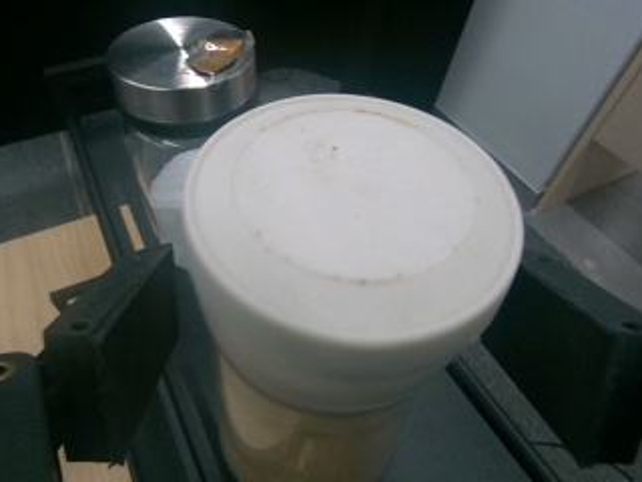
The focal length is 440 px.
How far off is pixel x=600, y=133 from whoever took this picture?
~133.2 centimeters
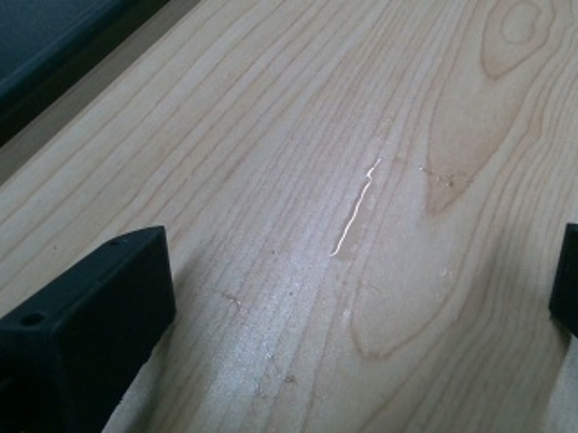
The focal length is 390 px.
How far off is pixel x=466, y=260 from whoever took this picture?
~12.9 centimeters
